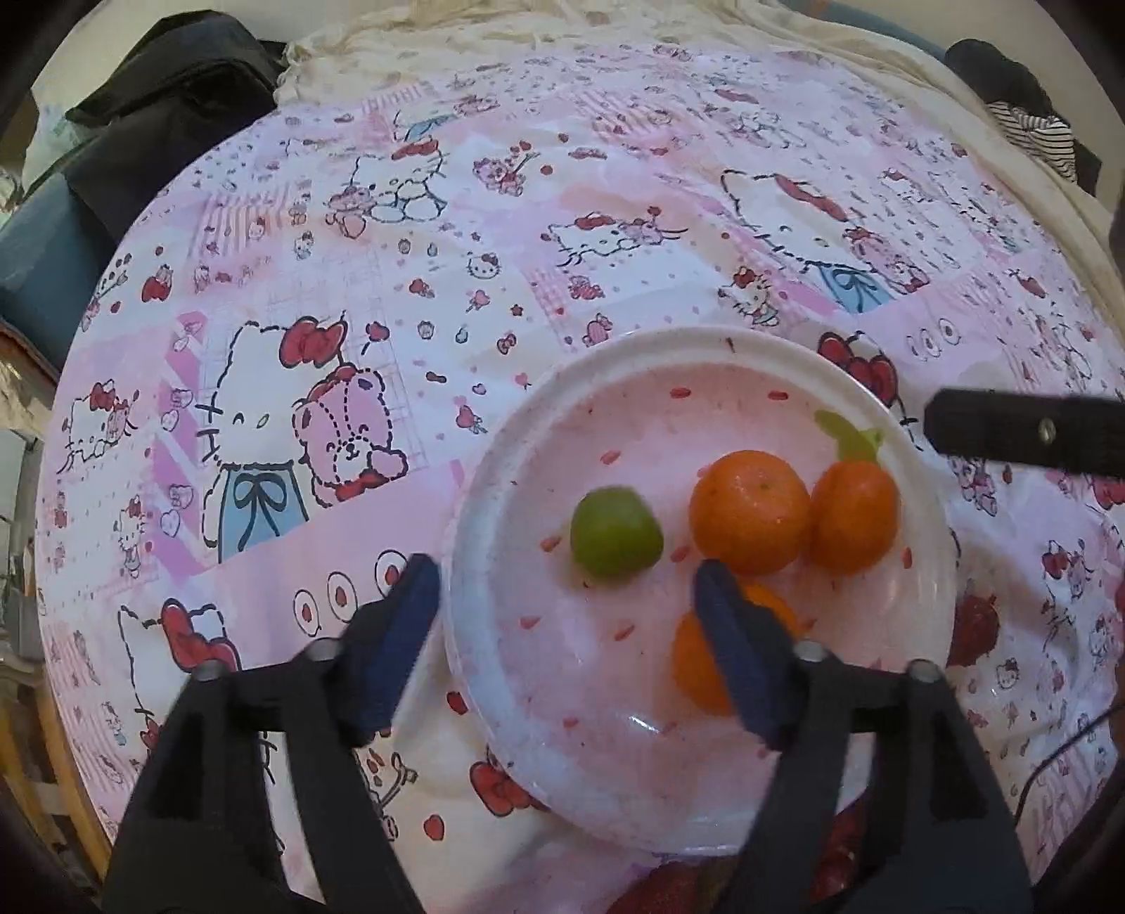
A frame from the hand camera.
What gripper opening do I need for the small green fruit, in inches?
roughly 1.2 inches

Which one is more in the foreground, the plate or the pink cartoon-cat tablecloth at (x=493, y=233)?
the plate

